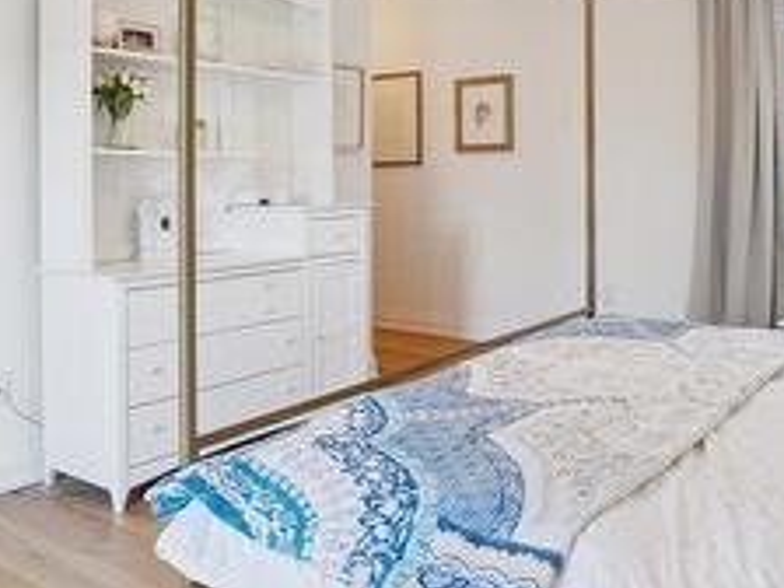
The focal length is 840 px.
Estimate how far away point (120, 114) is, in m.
3.343
